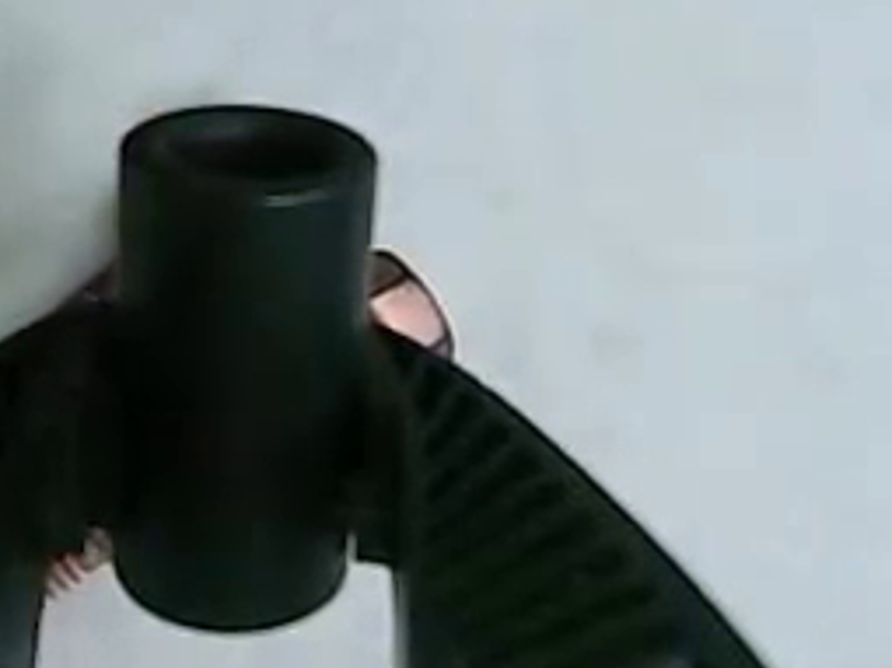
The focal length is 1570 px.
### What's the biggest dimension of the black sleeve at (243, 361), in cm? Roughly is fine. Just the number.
4

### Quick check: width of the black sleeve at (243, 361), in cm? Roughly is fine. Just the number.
2

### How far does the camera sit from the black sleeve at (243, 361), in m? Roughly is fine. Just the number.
0.13

